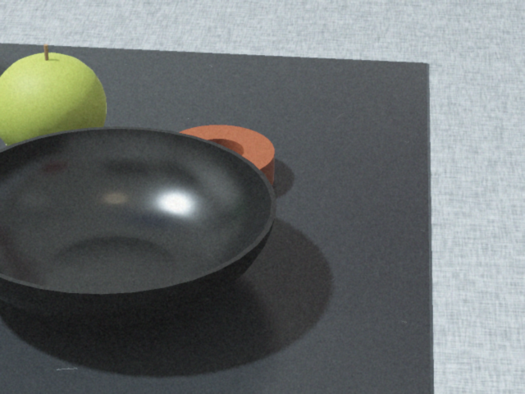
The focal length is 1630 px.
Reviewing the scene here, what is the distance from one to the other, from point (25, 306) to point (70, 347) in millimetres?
37

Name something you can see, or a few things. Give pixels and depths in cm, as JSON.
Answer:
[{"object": "bowl", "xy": [126, 223], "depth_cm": 95.3}]

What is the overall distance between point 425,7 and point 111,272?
8.363 ft

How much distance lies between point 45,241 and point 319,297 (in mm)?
163

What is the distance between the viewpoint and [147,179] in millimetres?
965

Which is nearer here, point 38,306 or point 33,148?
point 38,306

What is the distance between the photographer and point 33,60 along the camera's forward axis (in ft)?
3.298

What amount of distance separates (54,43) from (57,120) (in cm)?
224.9

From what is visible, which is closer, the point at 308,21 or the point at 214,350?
the point at 214,350

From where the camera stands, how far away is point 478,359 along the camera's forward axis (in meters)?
2.288

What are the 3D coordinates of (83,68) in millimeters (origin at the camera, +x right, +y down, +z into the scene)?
(-111, -79, 1008)

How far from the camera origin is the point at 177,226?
946 mm

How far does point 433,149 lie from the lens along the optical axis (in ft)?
9.299

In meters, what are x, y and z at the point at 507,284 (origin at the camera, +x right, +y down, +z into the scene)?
(0.370, 0.132, 2.459)

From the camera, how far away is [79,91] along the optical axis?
994 millimetres

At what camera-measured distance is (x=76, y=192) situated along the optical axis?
96.0cm

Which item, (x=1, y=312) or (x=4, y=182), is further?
(x=4, y=182)

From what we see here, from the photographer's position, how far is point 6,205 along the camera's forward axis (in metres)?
0.936
